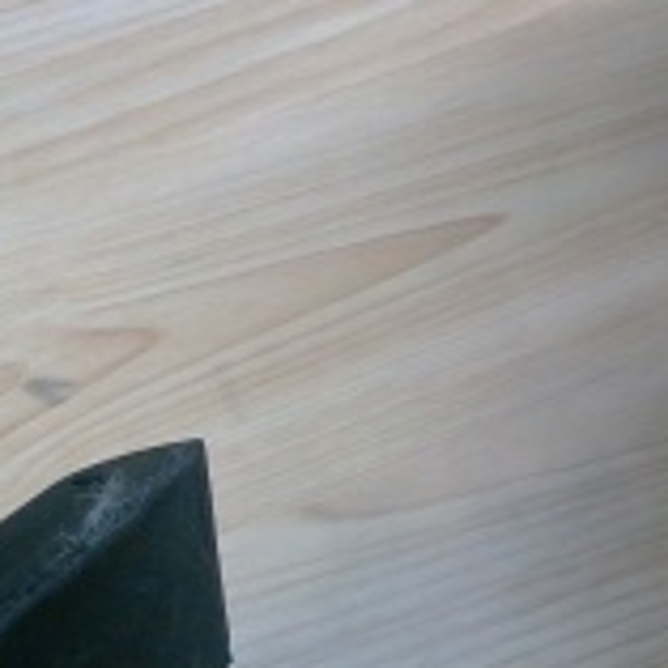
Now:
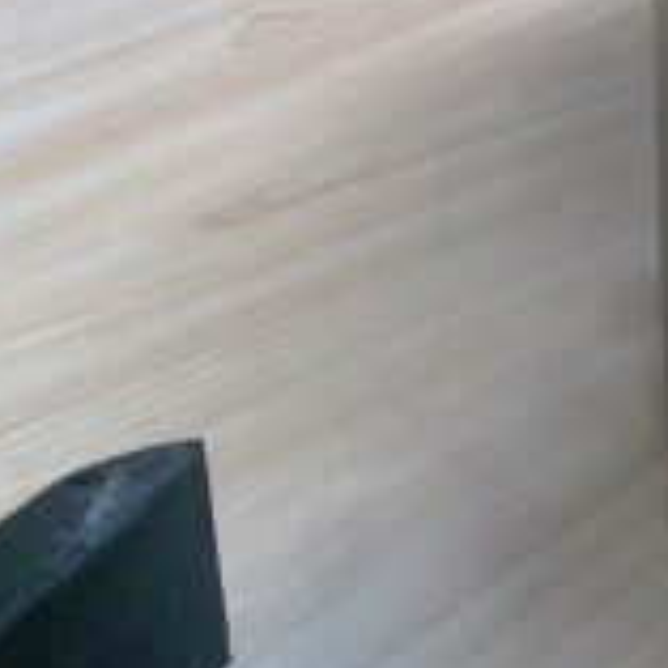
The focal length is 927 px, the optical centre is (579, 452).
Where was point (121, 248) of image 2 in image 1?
out of view
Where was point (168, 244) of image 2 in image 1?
out of view
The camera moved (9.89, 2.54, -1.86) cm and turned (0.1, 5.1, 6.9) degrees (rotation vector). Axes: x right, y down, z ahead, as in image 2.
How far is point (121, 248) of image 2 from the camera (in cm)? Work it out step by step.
Same point in image 1: out of view, so can't triangulate
Estimated depth ~ 19.4 cm
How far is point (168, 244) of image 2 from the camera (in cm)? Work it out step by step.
Same point in image 1: out of view, so can't triangulate
Estimated depth ~ 19.5 cm
